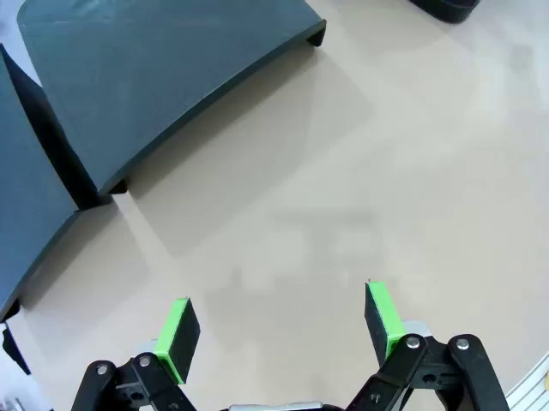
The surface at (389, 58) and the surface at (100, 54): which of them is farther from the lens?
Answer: The surface at (389, 58).
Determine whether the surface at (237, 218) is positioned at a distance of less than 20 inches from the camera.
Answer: Yes.
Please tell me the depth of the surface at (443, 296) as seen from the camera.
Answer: 8.8 inches.
